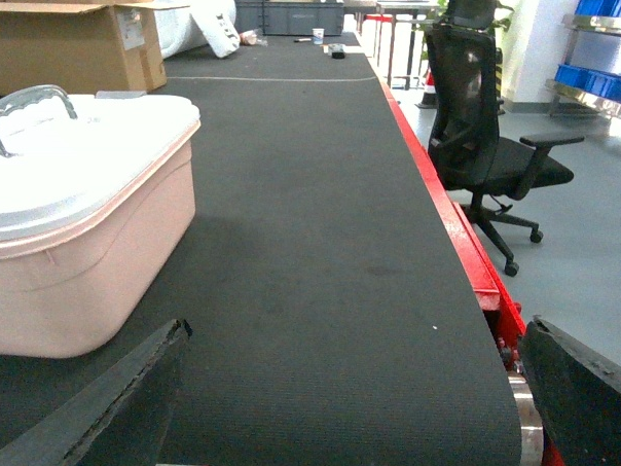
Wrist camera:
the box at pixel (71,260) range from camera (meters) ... 0.30
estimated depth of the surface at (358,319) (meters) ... 0.41
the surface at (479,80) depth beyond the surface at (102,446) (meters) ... 1.39
